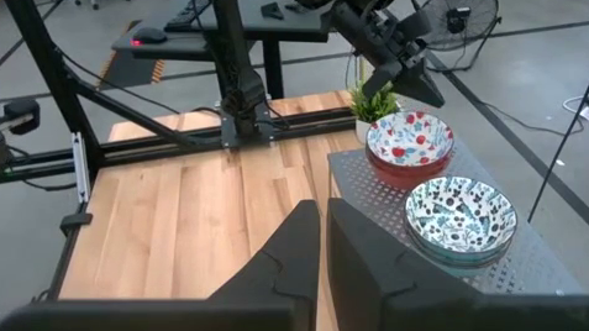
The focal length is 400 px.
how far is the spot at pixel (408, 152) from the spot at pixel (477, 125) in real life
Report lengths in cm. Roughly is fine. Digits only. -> 201
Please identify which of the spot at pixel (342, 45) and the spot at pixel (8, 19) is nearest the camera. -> spot at pixel (342, 45)
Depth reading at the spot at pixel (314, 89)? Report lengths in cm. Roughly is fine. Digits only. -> 275
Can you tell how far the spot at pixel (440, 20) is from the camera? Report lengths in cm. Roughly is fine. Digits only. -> 264
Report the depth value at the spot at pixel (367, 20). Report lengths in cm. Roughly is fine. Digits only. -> 56
